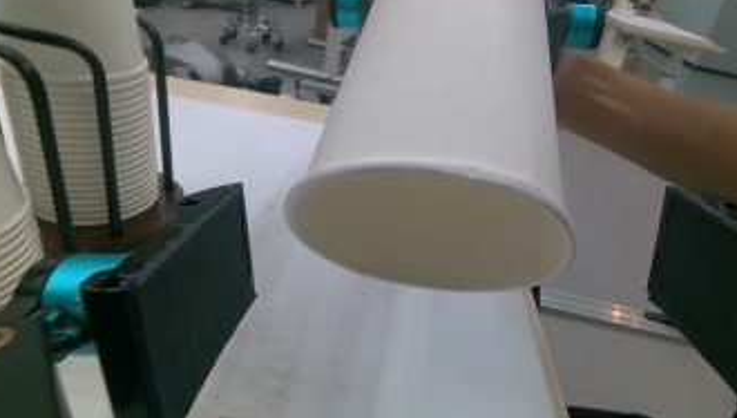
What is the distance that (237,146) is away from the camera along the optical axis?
47.4cm

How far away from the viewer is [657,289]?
0.304 ft

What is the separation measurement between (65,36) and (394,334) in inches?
9.17

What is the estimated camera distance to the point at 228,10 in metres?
3.79

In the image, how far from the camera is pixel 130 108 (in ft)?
0.98

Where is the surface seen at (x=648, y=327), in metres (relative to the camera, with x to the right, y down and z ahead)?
(0.760, 0.322, 1.255)

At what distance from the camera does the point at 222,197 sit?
92 millimetres

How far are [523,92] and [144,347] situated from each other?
3.57 inches

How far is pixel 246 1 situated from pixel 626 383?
3.73 m

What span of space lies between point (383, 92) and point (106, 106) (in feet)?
0.72

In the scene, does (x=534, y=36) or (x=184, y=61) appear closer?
(x=534, y=36)

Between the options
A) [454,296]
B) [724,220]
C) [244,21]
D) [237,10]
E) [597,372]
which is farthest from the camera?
[237,10]

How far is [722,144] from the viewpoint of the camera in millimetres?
322

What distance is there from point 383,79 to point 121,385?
0.259ft

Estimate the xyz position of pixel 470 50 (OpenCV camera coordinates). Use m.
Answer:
(0.024, -0.037, 0.113)

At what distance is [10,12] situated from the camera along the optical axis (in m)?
0.26

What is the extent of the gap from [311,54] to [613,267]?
99.25 inches

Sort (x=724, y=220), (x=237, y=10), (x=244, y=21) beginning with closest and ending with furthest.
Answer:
(x=724, y=220)
(x=244, y=21)
(x=237, y=10)

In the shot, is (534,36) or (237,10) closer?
(534,36)

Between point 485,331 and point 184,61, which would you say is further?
point 184,61

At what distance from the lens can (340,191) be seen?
4.16 inches

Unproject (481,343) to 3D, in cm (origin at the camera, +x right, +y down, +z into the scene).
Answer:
(6.9, 8.2, 29.2)

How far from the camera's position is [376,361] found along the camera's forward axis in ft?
0.88
